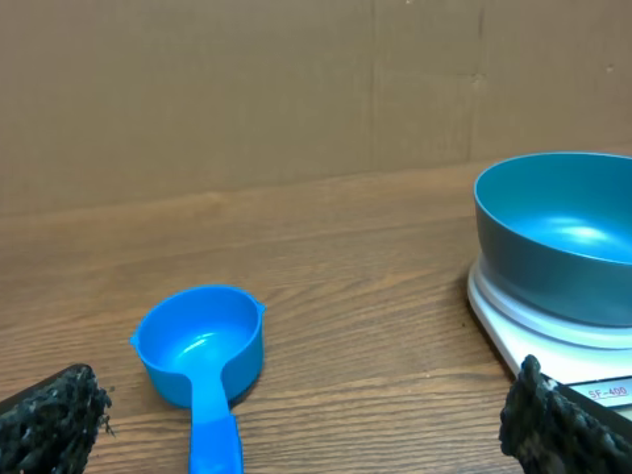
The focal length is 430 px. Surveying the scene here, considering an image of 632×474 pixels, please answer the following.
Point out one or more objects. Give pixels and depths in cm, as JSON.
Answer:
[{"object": "brown cardboard wall", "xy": [217, 91], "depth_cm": 54.4}]

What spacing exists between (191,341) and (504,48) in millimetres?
533

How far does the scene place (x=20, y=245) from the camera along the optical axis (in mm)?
506

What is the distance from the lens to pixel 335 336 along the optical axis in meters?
0.340

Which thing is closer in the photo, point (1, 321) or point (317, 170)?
point (1, 321)

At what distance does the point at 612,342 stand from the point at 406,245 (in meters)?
0.209

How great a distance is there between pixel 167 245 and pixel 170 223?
5.7 centimetres

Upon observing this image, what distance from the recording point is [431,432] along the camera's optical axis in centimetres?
26.3

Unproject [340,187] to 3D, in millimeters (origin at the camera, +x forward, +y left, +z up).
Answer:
(584, -33, 67)

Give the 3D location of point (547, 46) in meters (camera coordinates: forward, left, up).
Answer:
(0.571, -0.308, 0.254)

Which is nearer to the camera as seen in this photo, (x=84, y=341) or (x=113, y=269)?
(x=84, y=341)

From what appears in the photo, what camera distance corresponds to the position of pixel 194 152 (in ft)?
1.891

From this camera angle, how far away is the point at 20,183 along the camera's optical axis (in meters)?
0.566

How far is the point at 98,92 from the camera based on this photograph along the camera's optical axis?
20.70 inches

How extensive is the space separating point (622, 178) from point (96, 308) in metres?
0.466

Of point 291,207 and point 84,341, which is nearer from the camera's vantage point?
point 84,341

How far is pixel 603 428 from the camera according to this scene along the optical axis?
2.72 inches

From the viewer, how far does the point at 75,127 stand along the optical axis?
0.541 meters
